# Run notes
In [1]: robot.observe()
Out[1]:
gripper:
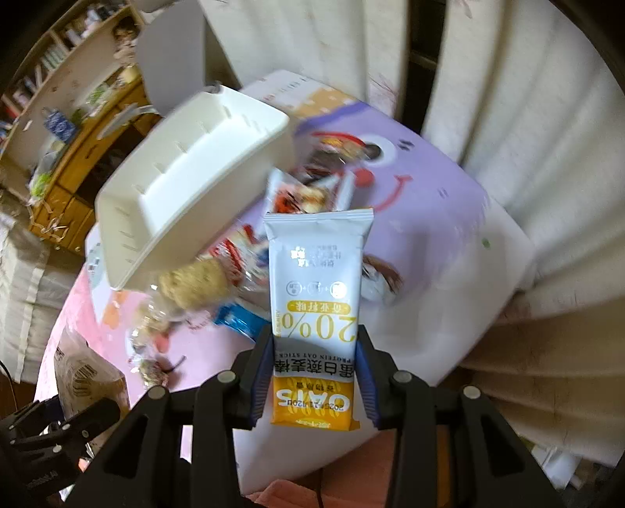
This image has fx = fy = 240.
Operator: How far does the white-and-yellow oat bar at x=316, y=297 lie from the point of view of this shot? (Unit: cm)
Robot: 11.2 centimeters
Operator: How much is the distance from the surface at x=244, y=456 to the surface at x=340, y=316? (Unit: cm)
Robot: 27.6 centimeters
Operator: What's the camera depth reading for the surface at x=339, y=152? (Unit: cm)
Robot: 30.3 centimeters
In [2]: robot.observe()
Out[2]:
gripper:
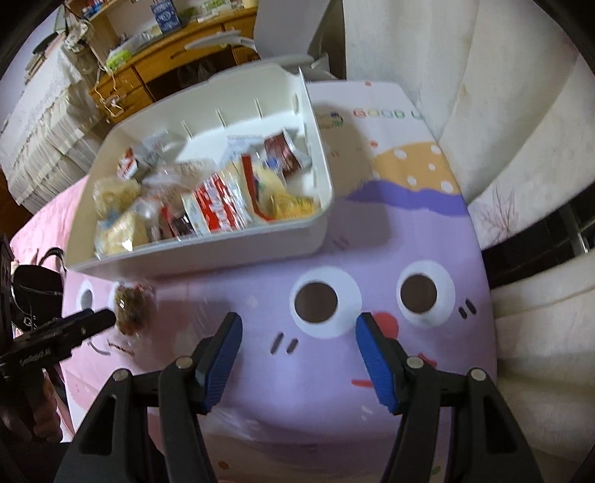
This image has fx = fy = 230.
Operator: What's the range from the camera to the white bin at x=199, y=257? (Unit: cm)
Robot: 18.4 centimeters
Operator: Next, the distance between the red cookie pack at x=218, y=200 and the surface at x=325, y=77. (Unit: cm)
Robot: 50.3 centimeters
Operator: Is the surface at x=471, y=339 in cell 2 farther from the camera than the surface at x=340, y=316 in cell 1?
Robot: Yep
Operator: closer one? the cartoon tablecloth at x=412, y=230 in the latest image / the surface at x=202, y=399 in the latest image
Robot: The surface at x=202, y=399 in the latest image
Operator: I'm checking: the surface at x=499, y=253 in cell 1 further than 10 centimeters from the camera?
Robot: Yep
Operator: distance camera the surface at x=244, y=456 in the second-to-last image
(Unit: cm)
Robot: 23.3 centimeters
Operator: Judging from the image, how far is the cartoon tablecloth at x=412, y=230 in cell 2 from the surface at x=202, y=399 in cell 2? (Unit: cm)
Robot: 22.9 centimeters
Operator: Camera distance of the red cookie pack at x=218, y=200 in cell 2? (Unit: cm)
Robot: 18.5 centimeters
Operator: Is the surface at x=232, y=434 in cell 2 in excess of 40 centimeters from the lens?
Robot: Nope
